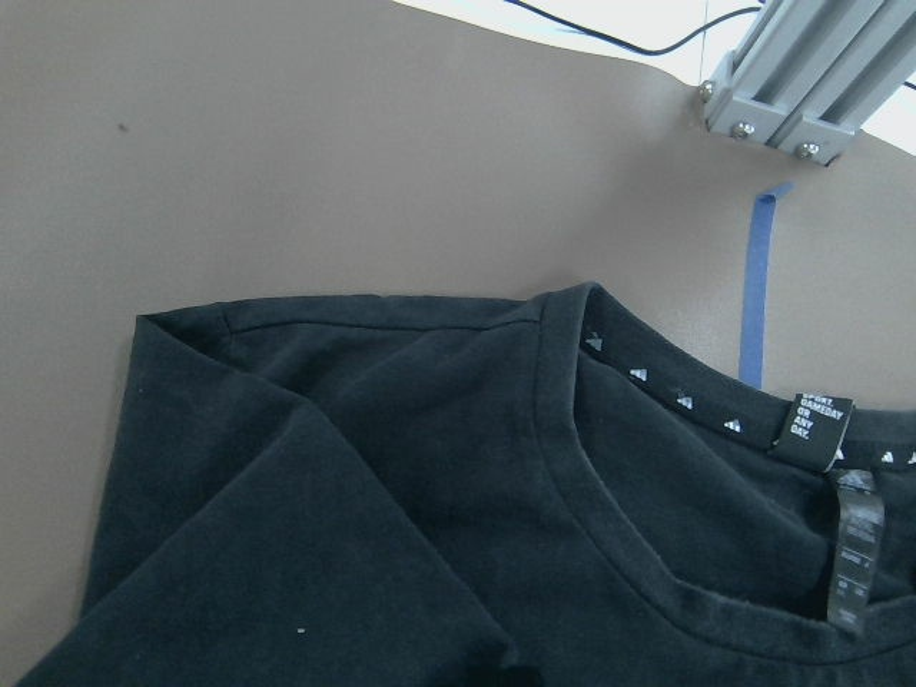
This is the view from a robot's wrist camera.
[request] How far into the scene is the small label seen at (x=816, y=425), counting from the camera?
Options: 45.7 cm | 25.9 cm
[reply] 25.9 cm
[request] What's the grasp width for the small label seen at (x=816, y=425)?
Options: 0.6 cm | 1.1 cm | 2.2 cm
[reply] 2.2 cm
